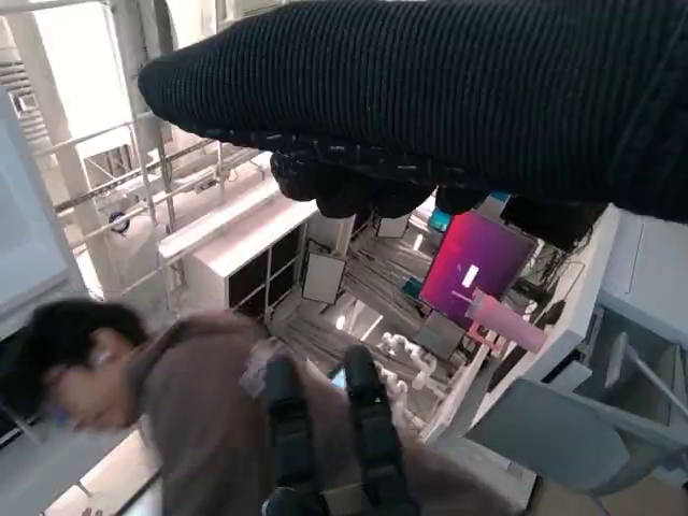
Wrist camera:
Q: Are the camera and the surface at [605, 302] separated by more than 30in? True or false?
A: true
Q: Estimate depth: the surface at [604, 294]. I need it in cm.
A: about 148.8cm
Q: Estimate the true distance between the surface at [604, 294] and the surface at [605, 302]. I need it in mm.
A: about 31mm
